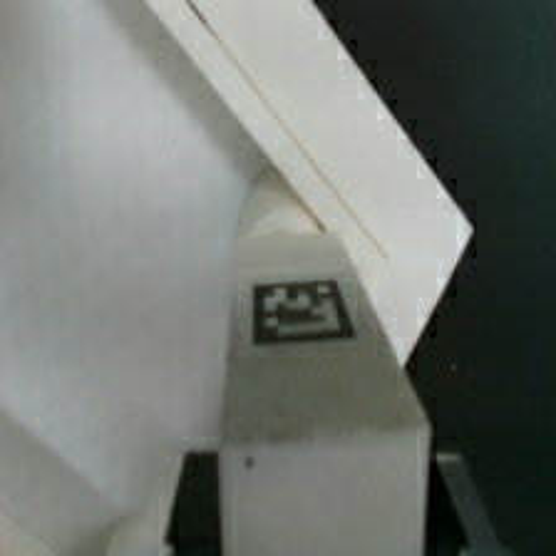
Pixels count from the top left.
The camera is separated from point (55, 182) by 5.9 inches.
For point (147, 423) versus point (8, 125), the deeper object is point (147, 423).
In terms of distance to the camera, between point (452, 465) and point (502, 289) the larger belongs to point (502, 289).
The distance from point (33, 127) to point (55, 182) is 0.5 inches.
